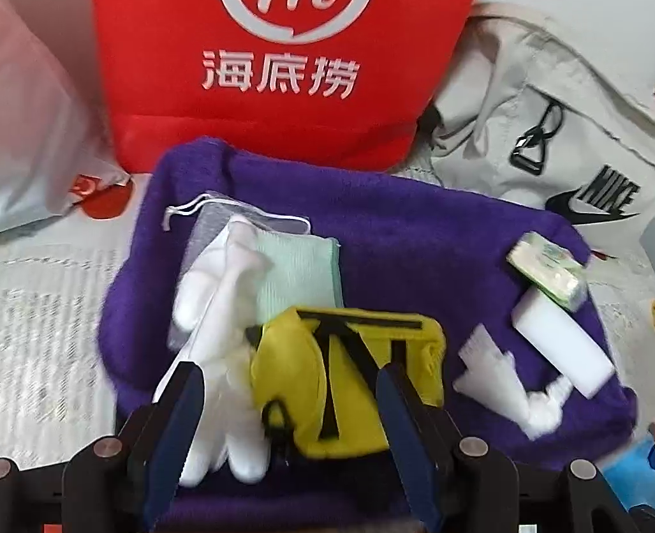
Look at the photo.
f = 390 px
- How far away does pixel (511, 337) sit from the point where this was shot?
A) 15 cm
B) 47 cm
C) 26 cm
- C
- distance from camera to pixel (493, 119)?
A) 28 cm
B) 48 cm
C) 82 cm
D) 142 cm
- A
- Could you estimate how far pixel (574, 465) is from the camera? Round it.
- 7 cm.
